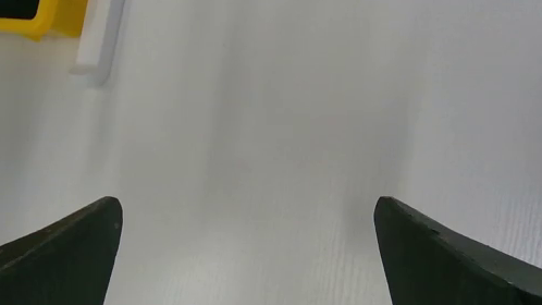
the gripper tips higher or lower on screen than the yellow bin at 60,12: lower
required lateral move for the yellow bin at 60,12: left
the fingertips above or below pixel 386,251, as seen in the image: above
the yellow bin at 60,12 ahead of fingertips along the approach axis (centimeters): 29
